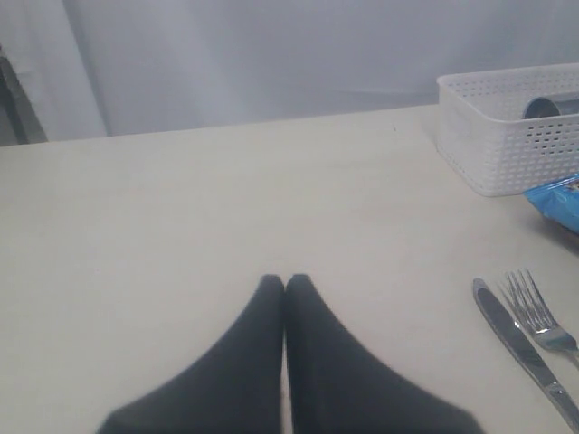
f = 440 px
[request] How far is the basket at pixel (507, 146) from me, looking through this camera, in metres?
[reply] About 0.437 metres.
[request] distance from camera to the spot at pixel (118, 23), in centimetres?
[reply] Around 71.8 centimetres.
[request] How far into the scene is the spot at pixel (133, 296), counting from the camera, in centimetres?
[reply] Estimated at 38.9 centimetres.
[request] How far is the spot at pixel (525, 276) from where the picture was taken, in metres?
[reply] It's about 0.372 metres away.
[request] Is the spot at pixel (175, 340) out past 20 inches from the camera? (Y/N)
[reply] N
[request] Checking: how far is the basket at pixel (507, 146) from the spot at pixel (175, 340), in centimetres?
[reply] Somewhere around 35.2 centimetres.
